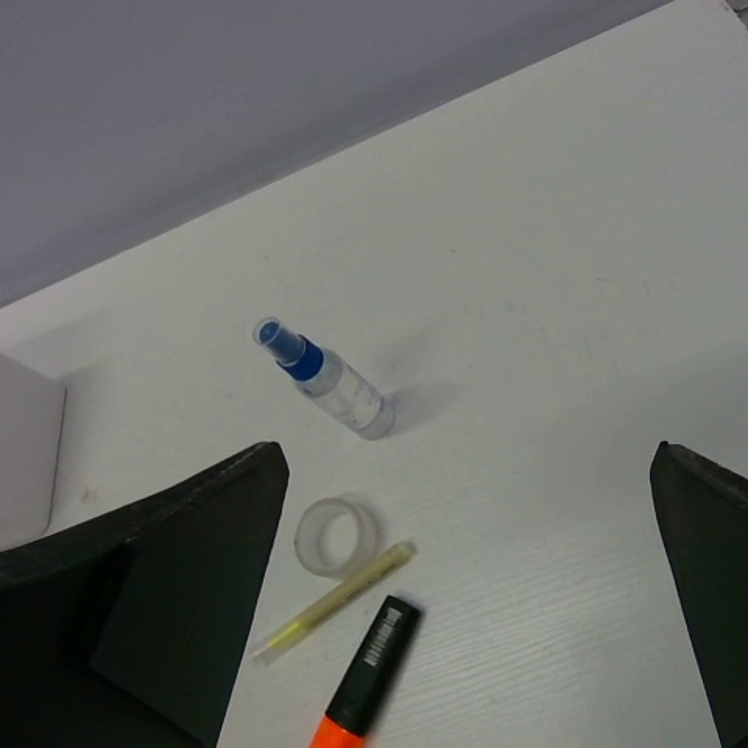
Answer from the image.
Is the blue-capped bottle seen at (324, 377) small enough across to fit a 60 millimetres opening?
yes

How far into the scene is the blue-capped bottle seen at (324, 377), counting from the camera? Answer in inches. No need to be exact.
approx. 14 inches

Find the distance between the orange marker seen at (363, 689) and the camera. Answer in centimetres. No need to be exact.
approx. 34 centimetres

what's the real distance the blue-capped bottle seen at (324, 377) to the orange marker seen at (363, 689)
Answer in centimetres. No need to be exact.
approx. 18 centimetres

